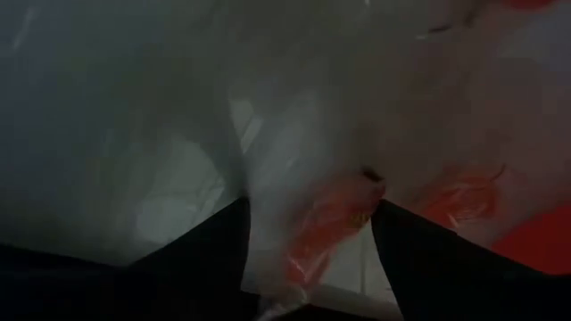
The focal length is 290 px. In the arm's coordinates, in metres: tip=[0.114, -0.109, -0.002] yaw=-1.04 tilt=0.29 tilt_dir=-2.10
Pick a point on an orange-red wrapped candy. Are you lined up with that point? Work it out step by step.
Orange-red wrapped candy: at (326, 226)
Spot straight below the gripper: (314, 213)
Error right in the picture ≈ 0.005 m
Error up in the picture ≈ -0.006 m
Picture right, in the arm's axes = (cos(yaw), sin(yaw)) = (cos(-1.04), sin(-1.04)) = (0.506, -0.862)
Picture up, in the arm's axes = (-sin(yaw), cos(yaw)) = (0.862, 0.506)
Move = error right × picture right + error up × picture up = 0.005 × (0.506, -0.862) + (-0.006) × (0.862, 0.506) = (-0.003, -0.007) m
New position = tip + move = (0.114, -0.109) + (-0.003, -0.007) = (0.111, -0.116) m
Distance to move = √((-0.003)² + (-0.007)²) = 0.008 m
Lined up (within 0.02 m)? 0.008 < 0.02, so yes
